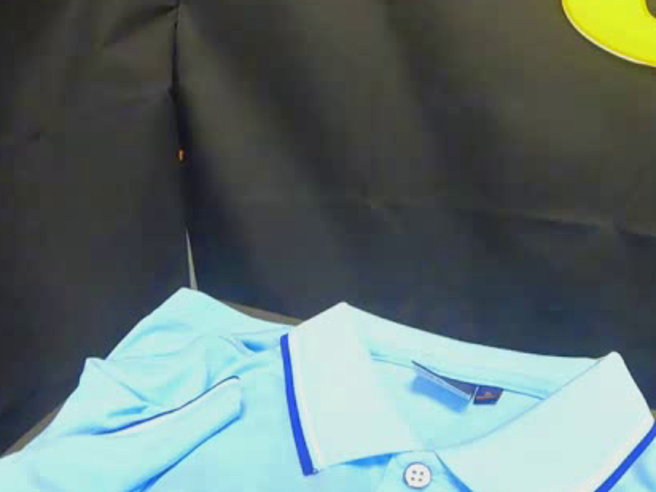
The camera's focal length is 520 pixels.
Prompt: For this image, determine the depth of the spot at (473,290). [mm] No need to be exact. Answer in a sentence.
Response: The camera sees the spot at (473,290) at a depth of 730 millimetres.

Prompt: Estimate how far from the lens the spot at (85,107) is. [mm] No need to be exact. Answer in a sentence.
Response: The spot at (85,107) has a depth from the camera of 589 millimetres.

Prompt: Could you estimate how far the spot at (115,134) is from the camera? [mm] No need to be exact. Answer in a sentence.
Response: The camera sees the spot at (115,134) at a depth of 624 millimetres.

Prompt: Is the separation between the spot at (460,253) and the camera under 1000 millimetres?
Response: yep

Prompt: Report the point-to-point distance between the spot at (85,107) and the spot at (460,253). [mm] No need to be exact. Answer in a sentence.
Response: Measured in 3D, the distance from the spot at (85,107) to the spot at (460,253) is 551 millimetres.

